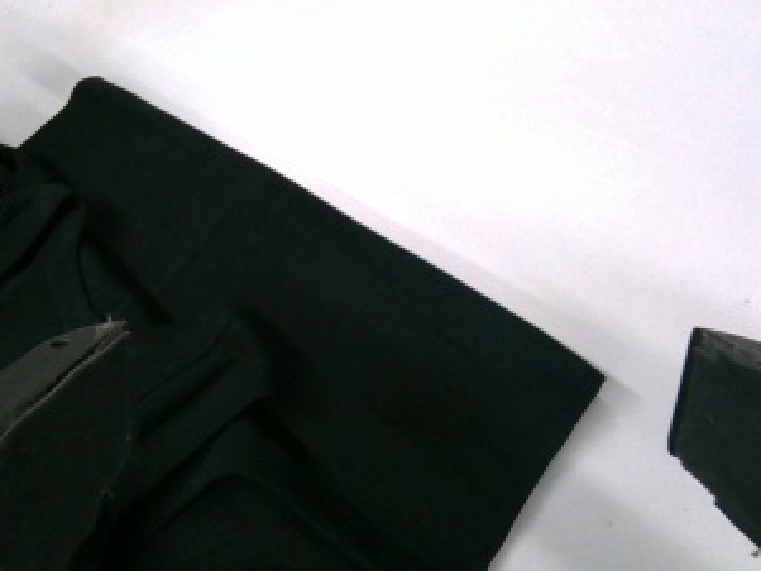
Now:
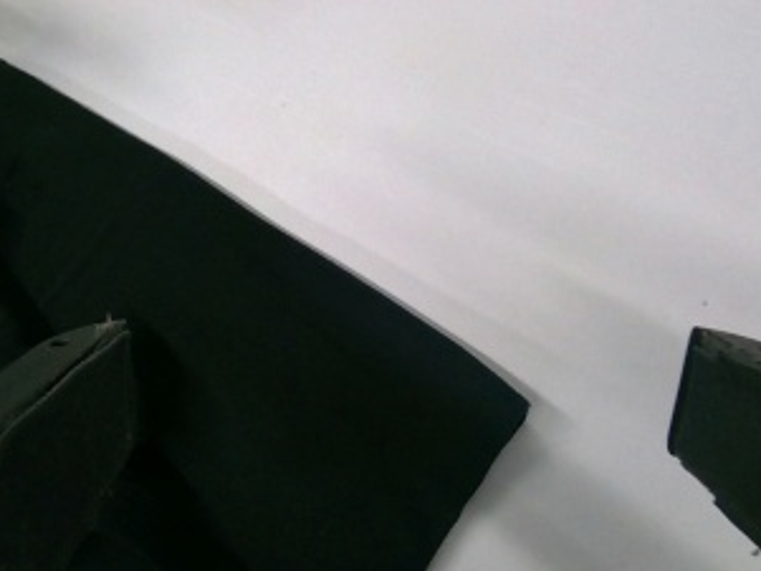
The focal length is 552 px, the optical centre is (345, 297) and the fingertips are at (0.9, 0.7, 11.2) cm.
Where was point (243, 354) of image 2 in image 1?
[347, 337]
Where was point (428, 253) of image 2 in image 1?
[503, 254]
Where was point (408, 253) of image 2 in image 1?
[485, 254]
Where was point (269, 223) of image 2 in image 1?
[362, 227]
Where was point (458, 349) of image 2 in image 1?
[536, 334]
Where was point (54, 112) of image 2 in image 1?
[153, 125]
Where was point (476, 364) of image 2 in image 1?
[553, 346]
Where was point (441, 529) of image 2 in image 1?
[530, 481]
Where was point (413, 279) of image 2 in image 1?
[491, 275]
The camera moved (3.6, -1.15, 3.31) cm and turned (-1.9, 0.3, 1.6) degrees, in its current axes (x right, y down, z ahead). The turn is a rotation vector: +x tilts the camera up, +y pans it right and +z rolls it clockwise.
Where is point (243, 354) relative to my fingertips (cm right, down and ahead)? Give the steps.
In image 1: (347, 337)
Lens distortion: small
With the camera's turn undone = (347, 337) rotated by (1.9, -0.3, -1.6) degrees = (345, 319)
Shift in x = 345 - 243 = 102 px
Pixels from centre = 345 - 345 = 0 px
Depth = (focal length * move right - pixels from centre * move ahead) / shift = (552 * 3.6 - 0 * 3.31) / 102 = (1987.2 - 0) / 102 = 1987.2 / 102 = 19.5 cm
Right of the camera = (x - centre x) * depth / focal length = (243 - 345) * 19.5 / 552 = -3.6 cm
Down from the camera = (y - centre y) * depth / focal length = (354 - 297) * 19.5 / 552 = 2.0 cm
Offset = (right, down, depth) - fingertips = (-3.6, 2.0, 19.5) - (0.9, 0.7, 11.2) = (-4.5, 1.3, 8.3) cm
Between the fingers? no
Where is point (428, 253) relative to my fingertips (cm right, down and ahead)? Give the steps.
In image 1: (503, 254)
Lens distortion: small
With the camera's turn undone = (503, 254) rotated by (1.9, -0.3, -1.6) degrees = (499, 231)
Shift in x = 499 - 428 = 71 px
Pixels from centre = 499 - 345 = 154 px
Depth = (focal length * move right - pixels from centre * move ahead) / shift = (552 * 3.6 - 154 * 3.31) / 71 = (1987.2 - 509.74) / 71 = 1477.46 / 71 = 20.8 cm
Right of the camera = (x - centre x) * depth / focal length = (428 - 345) * 20.8 / 552 = 3.1 cm
Down from the camera = (y - centre y) * depth / focal length = (253 - 297) * 20.8 / 552 = -1.7 cm
Offset = (right, down, depth) - fingertips = (3.1, -1.7, 20.8) - (0.9, 0.7, 11.2) = (2.2, -2.4, 9.6) cm
Between the fingers? no
